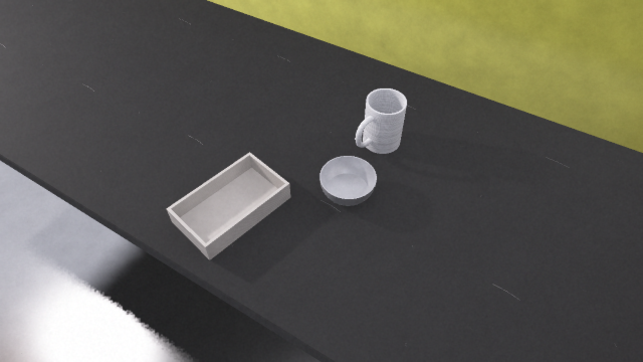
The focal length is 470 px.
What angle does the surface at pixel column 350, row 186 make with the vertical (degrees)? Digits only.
90
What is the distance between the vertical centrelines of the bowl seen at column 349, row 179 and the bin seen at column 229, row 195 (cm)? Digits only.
19.4
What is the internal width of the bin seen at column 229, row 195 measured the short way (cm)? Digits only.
9.1
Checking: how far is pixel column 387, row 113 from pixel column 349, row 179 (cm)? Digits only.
15.6
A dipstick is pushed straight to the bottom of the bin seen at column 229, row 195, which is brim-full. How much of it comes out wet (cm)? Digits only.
3.2
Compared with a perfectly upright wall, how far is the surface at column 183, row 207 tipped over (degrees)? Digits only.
2
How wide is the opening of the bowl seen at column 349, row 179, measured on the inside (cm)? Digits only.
9.0
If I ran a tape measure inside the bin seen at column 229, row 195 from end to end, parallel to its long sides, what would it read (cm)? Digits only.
16.0
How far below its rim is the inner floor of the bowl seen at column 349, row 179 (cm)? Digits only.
3.2
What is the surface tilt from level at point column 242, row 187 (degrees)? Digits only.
0
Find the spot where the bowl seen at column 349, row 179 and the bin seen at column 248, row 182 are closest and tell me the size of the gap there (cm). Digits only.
5.0
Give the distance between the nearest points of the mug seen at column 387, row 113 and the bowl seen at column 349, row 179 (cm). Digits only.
3.0
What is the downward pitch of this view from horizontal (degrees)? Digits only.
50
